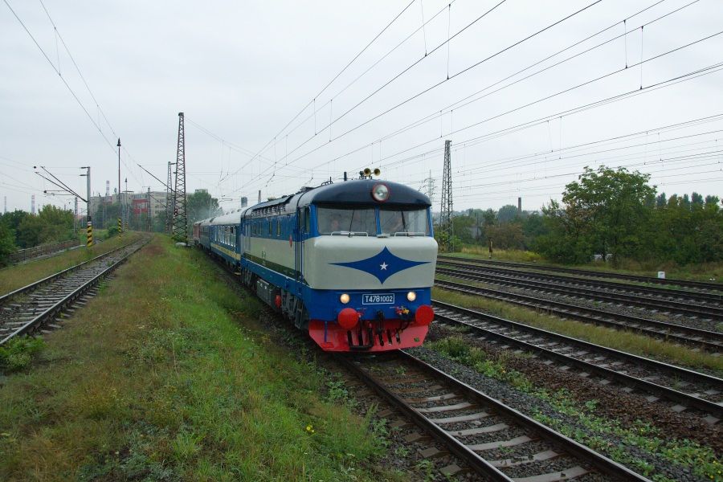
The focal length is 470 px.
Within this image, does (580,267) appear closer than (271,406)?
No

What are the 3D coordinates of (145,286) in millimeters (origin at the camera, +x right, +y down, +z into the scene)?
(-7118, 1492, 15383)

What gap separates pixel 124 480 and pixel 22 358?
4.94 m

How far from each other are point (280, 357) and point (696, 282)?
19.2m

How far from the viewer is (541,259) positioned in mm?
33469

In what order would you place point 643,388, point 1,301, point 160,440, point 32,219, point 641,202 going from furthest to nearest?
point 32,219, point 641,202, point 1,301, point 643,388, point 160,440

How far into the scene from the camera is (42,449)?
4.61 metres

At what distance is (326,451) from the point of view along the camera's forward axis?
5629 millimetres

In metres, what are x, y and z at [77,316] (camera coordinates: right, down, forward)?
(-7.37, 1.97, 12.14)

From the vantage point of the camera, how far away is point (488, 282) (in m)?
22.2

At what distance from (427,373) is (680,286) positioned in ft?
53.9

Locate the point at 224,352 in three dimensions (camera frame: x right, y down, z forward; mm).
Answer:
(-2559, 2079, 8742)

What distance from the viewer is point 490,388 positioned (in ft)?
26.2

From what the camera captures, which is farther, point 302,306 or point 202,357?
point 302,306

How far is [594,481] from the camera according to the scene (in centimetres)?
514

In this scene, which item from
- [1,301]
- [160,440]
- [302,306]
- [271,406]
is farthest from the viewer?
[1,301]

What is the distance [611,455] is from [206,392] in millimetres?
5162

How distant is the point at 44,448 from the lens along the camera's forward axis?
182 inches

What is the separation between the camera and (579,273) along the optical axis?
80.7ft

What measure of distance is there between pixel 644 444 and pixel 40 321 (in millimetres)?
12313

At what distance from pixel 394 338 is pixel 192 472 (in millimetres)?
5561

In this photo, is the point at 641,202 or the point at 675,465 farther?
the point at 641,202

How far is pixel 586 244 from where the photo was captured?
29344 mm
